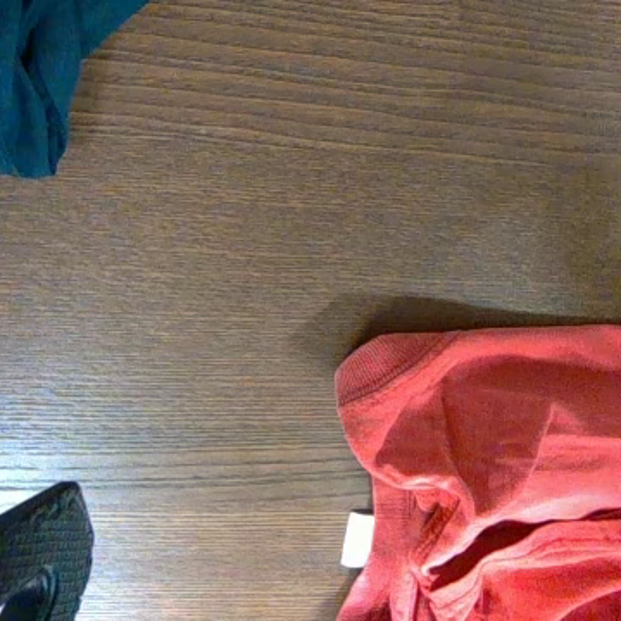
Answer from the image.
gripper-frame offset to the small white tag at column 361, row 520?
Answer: 0.002 meters left / 0.150 meters down / 0.140 meters forward
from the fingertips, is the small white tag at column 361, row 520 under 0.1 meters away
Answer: no
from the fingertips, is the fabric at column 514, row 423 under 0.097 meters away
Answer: no
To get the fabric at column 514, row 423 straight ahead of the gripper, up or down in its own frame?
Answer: down
